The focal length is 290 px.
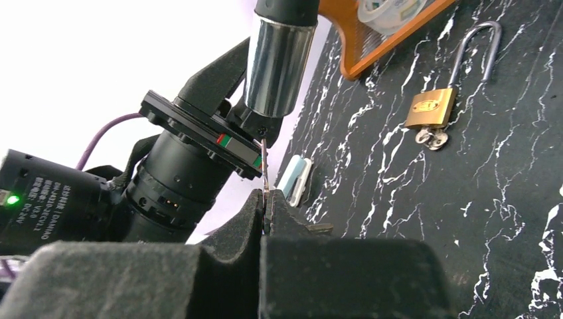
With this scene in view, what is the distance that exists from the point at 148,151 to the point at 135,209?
1.93 inches

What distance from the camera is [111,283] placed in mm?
31

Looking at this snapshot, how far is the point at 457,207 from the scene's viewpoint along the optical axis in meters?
0.296

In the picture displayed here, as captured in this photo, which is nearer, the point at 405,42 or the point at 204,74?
the point at 204,74

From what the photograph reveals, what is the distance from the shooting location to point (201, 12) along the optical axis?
0.666m

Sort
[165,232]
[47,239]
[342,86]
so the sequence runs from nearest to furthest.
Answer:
[47,239] < [165,232] < [342,86]

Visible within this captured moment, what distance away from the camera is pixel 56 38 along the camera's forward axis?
58.8cm

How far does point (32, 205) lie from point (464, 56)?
1.400 ft

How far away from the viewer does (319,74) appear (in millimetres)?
706

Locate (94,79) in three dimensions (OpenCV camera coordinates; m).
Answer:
(-0.409, -0.181, 0.622)

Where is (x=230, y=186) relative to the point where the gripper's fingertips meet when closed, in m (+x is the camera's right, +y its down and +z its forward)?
(-0.130, 0.047, 0.626)

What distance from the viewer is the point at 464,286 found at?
0.268 m

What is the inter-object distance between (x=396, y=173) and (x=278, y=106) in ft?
1.006

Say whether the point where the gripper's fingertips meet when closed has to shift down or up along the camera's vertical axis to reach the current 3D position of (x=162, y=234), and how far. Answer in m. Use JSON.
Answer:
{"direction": "down", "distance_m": 0.030}

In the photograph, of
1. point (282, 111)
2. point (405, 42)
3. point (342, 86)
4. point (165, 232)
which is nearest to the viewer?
point (282, 111)

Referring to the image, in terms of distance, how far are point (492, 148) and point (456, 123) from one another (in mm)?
55

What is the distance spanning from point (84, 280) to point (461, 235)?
329 millimetres

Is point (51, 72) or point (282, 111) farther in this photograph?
point (51, 72)

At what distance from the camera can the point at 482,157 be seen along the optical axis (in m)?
0.288

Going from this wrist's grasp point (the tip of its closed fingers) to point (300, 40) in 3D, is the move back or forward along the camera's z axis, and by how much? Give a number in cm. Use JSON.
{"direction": "back", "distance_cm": 4.1}

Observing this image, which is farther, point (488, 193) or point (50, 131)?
point (50, 131)

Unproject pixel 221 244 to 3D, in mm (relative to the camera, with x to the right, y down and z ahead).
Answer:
(-16, 22, 77)

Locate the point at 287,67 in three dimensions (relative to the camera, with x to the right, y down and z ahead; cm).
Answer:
(0.2, -3.7, 11.4)

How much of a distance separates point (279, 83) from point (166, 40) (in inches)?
25.41

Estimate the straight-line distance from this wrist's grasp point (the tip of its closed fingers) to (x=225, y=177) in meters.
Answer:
0.063

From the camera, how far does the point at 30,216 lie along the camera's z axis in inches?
5.79

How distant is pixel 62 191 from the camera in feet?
0.516
